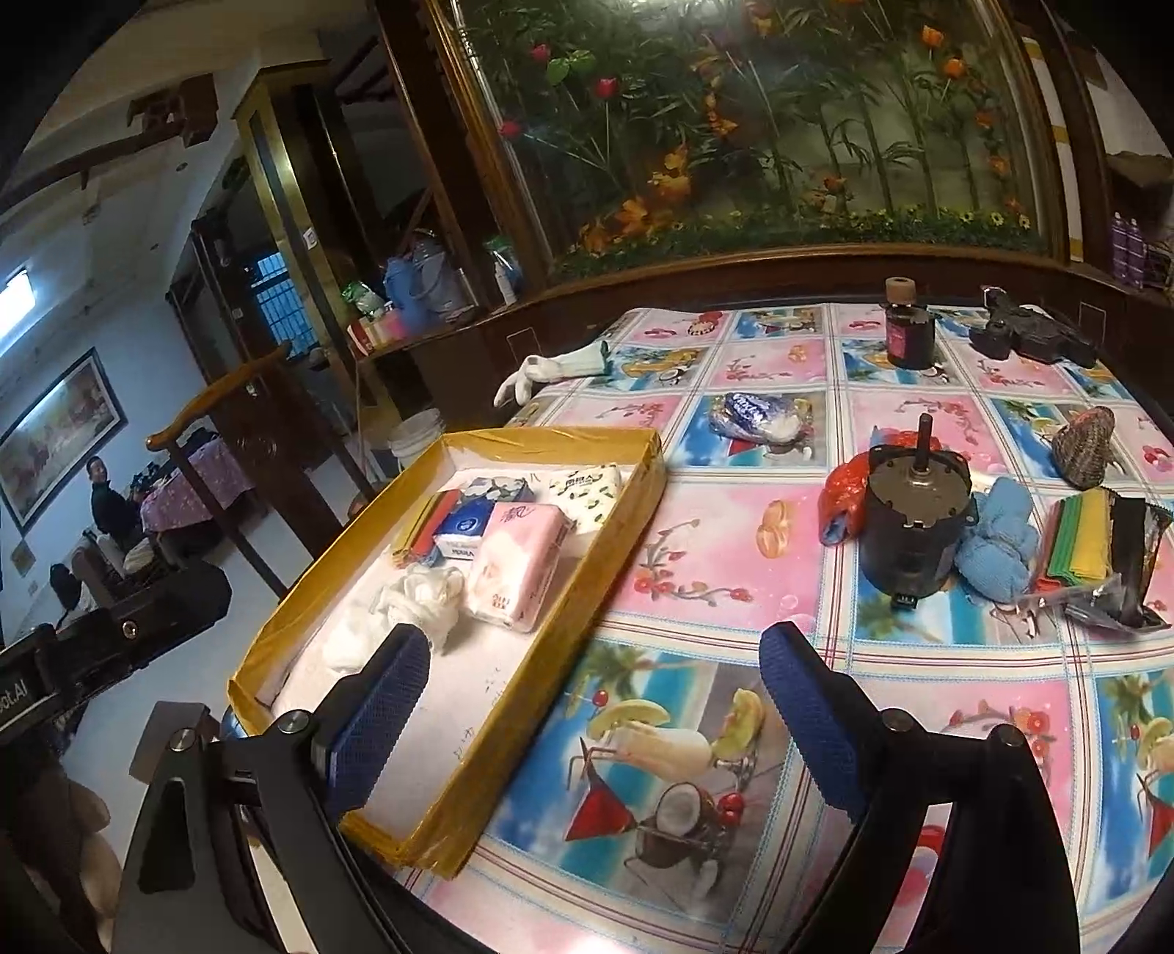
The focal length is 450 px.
In image pixel coordinates, with x growing rightward, does the motor have a larger x value than the pink tissue pack seen at 517,561?
yes
The motor never gets reached by a sideways scan starting at the image centre if the scan goes which way, left or right?
left
Does the motor fail to be nearer the lens than the floral pack seen at 587,494?
no
With view-space z negative in front of the camera, would the motor or the pink tissue pack seen at 517,561 have a z of greater magnitude? Answer the motor or the pink tissue pack seen at 517,561.
the pink tissue pack
